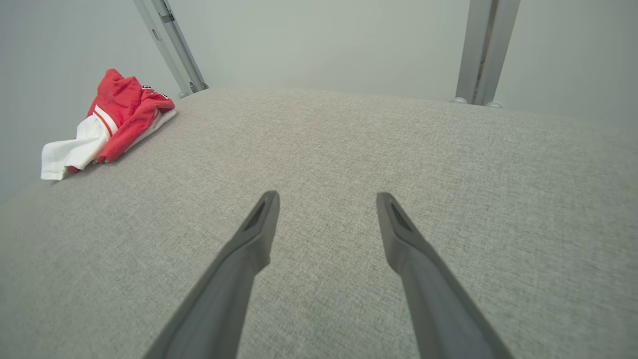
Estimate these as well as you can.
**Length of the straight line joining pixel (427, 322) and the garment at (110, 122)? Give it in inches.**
17.4 inches

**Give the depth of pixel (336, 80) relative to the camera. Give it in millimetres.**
677 millimetres

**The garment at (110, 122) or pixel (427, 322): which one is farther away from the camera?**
The garment at (110, 122)

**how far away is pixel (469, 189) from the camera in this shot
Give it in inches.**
6.8 inches

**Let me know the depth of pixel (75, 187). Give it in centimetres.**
29.7 centimetres

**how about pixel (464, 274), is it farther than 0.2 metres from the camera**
Nope

